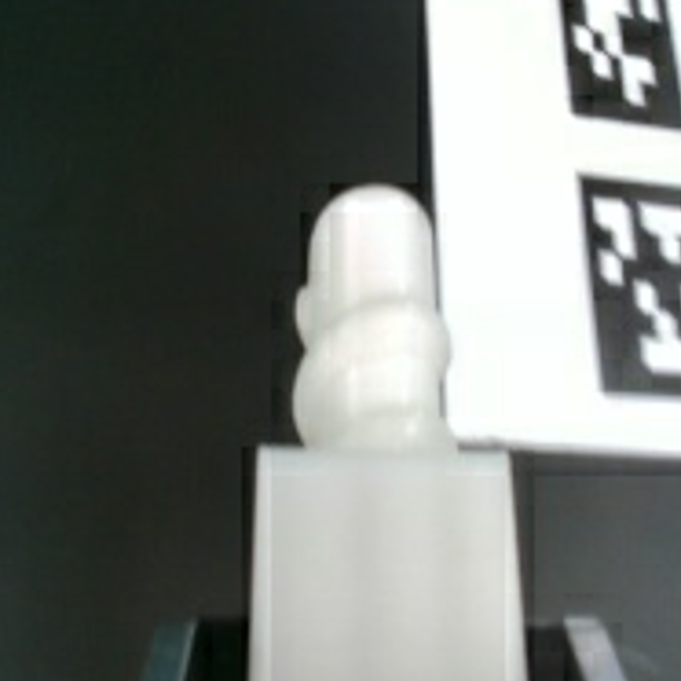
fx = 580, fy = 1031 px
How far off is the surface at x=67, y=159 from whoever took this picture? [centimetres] 19 centimetres.
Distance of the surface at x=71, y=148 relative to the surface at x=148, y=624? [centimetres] 9 centimetres.
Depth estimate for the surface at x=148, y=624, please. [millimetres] 156 millimetres.
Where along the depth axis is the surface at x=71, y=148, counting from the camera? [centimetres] 19 centimetres.
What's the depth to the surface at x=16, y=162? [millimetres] 185 millimetres.
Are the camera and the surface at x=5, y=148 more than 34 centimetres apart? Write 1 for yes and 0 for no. 0
